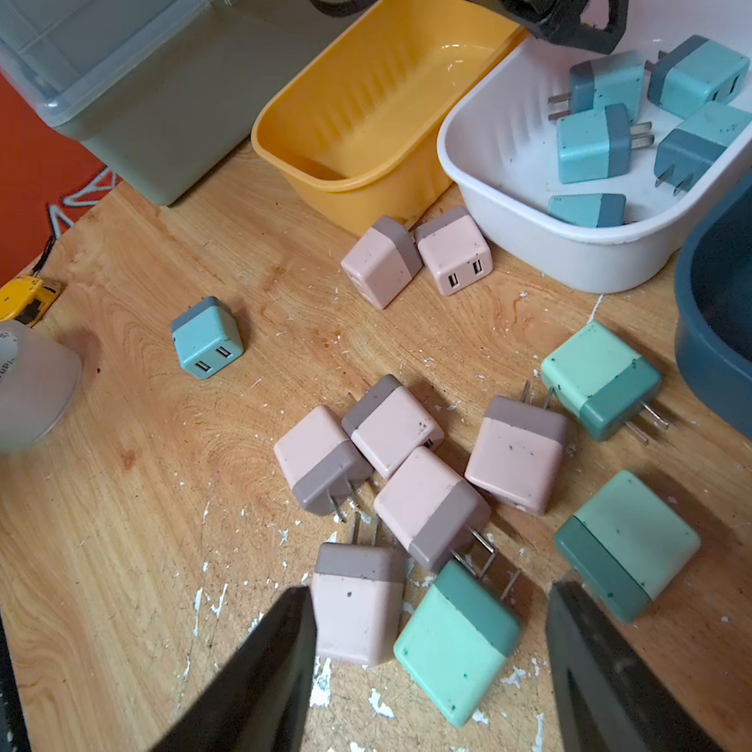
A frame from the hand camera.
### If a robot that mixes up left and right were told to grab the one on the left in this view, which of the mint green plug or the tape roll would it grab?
the mint green plug

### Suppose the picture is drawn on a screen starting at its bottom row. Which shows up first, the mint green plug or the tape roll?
the mint green plug

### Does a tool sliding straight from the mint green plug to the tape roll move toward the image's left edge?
yes

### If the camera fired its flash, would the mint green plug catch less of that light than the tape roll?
no

